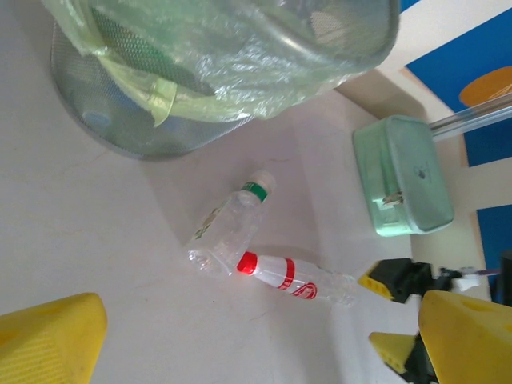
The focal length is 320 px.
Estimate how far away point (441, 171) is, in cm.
75.0
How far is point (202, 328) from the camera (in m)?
0.390
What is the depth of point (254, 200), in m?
0.430
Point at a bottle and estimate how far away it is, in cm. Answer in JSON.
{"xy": [218, 246], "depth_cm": 38.5}
